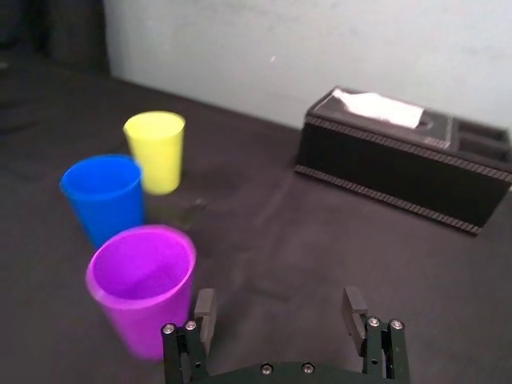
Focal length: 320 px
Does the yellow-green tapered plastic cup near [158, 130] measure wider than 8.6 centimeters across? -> no
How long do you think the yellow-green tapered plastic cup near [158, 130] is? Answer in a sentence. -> The physical length of the yellow-green tapered plastic cup near [158, 130] comes to roughly 10 centimeters.
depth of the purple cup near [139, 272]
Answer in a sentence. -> The picture puts the purple cup near [139, 272] at a depth of 24 centimeters.
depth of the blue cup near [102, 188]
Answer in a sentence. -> The camera depth at the blue cup near [102, 188] is 30 centimeters.
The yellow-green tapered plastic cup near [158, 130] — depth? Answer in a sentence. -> The yellow-green tapered plastic cup near [158, 130] is at a depth of 38 centimeters.
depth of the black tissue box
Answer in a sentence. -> By my estimate, the black tissue box is 35 centimeters from the camera.
